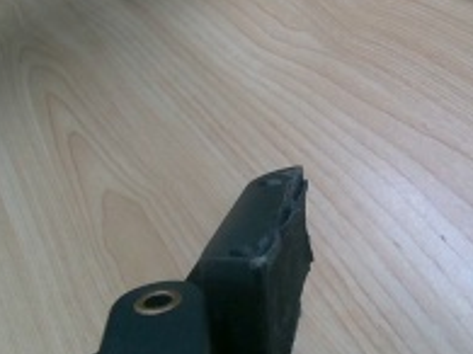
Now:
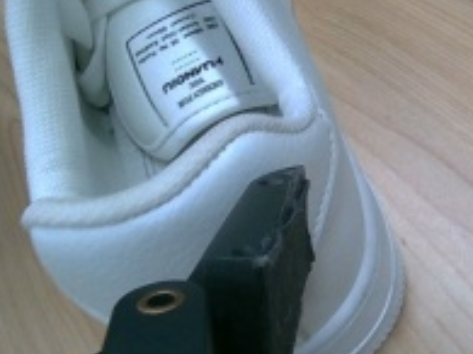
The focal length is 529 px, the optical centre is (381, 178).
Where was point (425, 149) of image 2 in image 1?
[461, 152]
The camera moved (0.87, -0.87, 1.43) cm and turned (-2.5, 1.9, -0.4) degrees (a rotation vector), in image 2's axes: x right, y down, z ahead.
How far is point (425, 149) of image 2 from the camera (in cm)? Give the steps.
Match in image 1: (461, 152)
Lens distortion: small
With the camera's turn undone = (461, 152) rotated by (2.5, -1.9, 0.4) degrees = (444, 129)
Parallax in y = 129 - 149 = -20 px
Pixels from centre = 129 - 178 = -49 px
Depth = (focal length × move down - pixels from centre × move ahead) / parallax = (529 × (-0.87) - (-49) × 1.43) / (-20) = (-460.23 - (-70.07)) / (-20) = -390.16 / (-20) = 19.5 cm
